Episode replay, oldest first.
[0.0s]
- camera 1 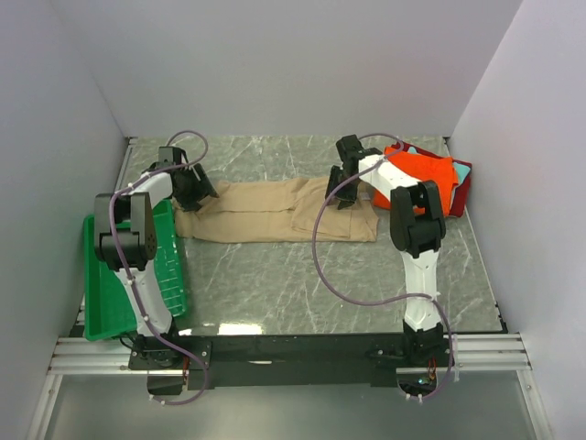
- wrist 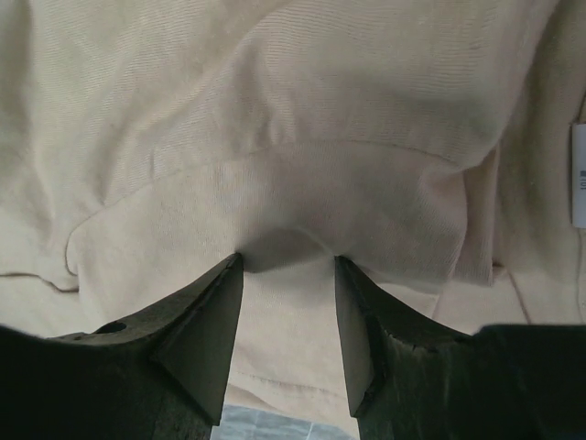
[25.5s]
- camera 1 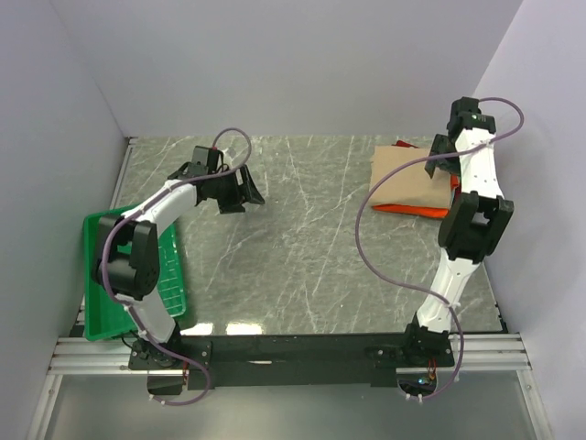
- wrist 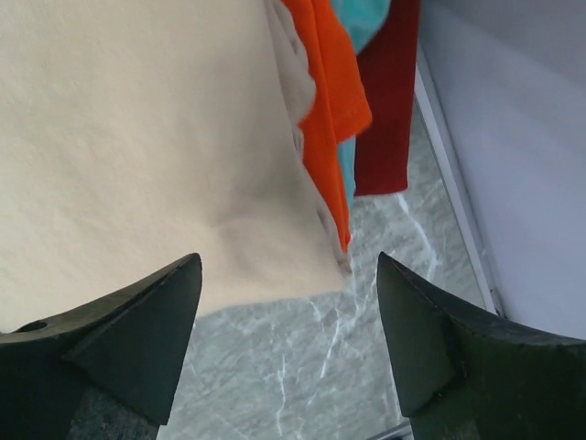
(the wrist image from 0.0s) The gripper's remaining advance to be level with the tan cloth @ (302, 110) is 22 millimeters.
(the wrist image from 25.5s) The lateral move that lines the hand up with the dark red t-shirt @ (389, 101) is 57 millimeters to the right.
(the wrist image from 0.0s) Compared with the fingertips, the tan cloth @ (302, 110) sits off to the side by 6 millimeters to the right.
